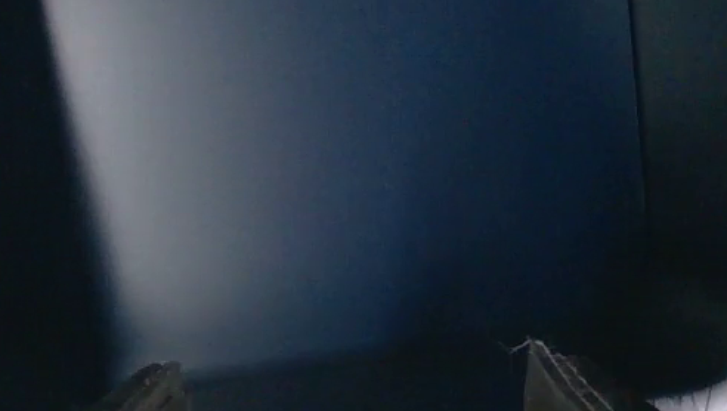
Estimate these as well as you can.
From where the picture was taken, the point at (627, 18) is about 17.6cm away.
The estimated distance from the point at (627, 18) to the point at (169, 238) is 14.4cm.
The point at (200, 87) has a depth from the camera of 17.4cm.
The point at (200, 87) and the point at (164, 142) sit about 1.8cm from each other.
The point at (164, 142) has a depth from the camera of 17.6cm.
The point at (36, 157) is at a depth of 17.4cm.
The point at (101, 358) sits 18.3cm from the camera.
